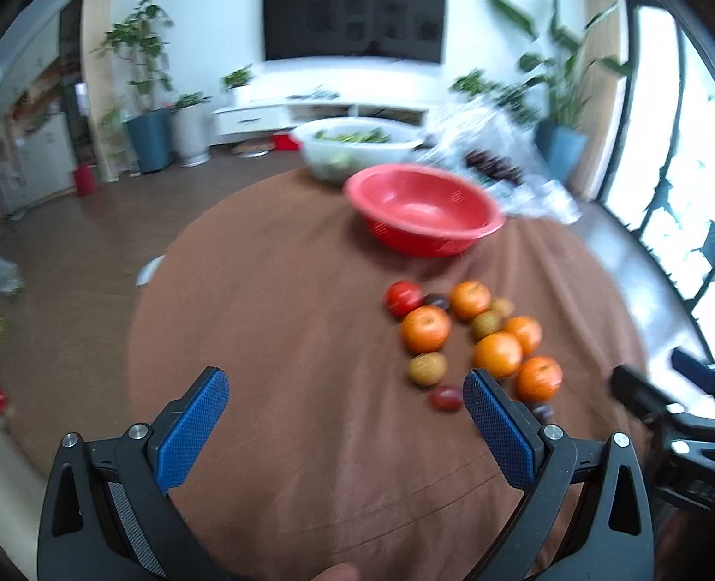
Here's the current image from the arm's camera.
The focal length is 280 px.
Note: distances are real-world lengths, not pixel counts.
How far is it from the spot at pixel column 529, row 246 over to the spot at pixel column 474, row 212?

About 0.11 m

How far is it from the spot at pixel column 394, row 106 over to the spot at pixel column 378, row 92?

About 0.41 m

How far is it from the spot at pixel column 146, row 172 over to the spot at pixel column 365, row 326?

About 2.73 m

Need the farther of the spot at pixel column 529, row 246 and the spot at pixel column 547, row 160 from the camera.

The spot at pixel column 547, row 160

camera to the spot at pixel column 146, row 172 distance pls

About 1.87 m

